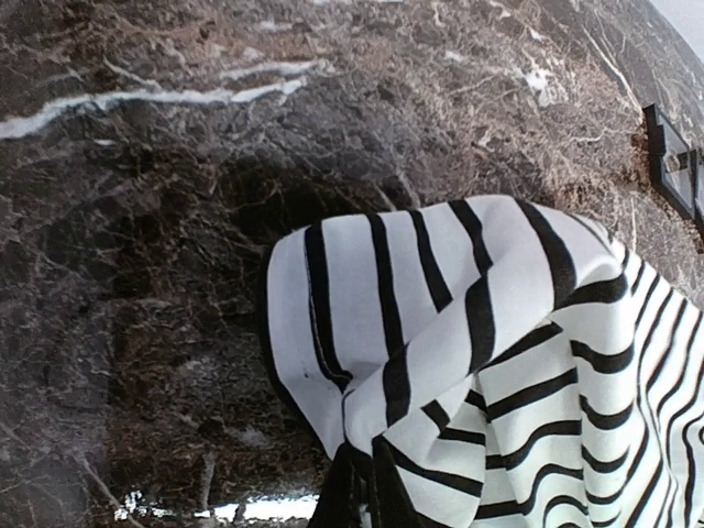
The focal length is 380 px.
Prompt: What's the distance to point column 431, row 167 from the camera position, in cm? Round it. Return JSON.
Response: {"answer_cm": 14}

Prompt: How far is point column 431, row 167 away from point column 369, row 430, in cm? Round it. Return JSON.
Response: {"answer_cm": 10}

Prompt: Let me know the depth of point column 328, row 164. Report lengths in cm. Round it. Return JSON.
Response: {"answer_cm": 12}

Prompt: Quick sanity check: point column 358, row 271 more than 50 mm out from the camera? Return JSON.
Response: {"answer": true}

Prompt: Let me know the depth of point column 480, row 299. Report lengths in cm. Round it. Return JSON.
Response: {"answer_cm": 8}

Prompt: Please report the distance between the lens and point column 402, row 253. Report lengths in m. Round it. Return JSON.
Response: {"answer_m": 0.10}

